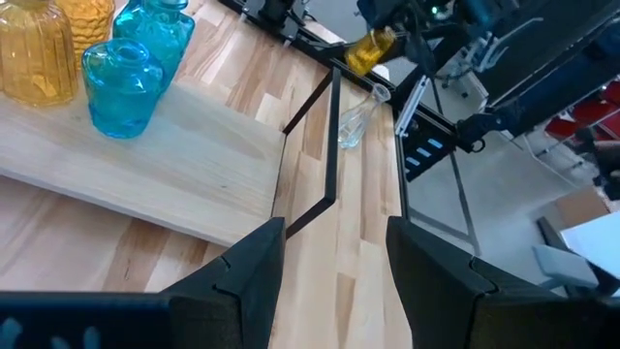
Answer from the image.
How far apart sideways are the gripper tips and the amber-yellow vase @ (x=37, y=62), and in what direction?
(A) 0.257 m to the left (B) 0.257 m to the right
A
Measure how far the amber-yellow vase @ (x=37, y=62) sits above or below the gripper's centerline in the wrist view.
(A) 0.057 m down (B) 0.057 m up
B
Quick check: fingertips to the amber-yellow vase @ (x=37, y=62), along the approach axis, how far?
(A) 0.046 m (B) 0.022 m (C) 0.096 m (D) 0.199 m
D
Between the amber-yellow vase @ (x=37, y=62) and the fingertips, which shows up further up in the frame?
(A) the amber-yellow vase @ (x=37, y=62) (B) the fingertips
A
